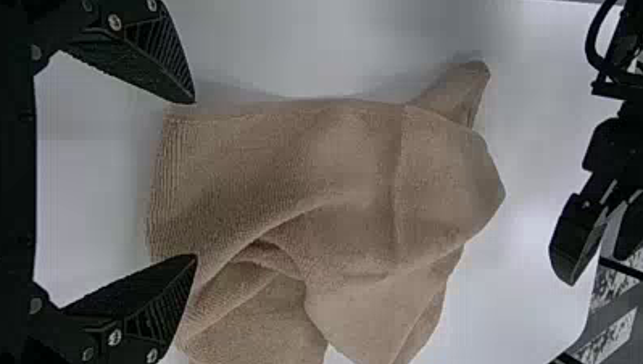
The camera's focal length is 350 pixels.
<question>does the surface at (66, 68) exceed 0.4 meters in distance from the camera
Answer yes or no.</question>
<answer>no</answer>
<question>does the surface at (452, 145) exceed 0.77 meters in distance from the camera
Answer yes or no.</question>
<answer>no</answer>
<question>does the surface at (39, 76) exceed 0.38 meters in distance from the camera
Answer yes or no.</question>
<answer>no</answer>
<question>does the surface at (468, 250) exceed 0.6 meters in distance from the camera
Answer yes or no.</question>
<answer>no</answer>
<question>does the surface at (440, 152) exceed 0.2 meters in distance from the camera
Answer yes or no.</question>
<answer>yes</answer>
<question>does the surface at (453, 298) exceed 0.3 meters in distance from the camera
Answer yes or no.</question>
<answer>yes</answer>
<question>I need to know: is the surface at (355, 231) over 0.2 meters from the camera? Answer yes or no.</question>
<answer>yes</answer>
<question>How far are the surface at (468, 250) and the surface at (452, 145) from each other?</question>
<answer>Around 0.159 meters.</answer>
